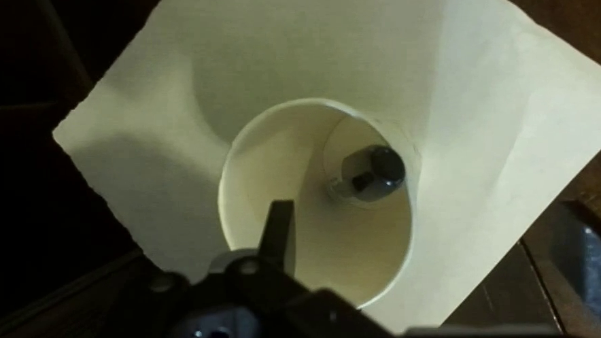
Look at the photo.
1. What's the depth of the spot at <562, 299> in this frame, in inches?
11.2 in
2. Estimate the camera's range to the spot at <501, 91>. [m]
0.271 m
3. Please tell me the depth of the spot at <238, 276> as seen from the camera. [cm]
11.5 cm
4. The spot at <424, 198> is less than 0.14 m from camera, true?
No
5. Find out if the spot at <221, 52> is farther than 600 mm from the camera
No
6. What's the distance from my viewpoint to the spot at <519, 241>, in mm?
286 mm
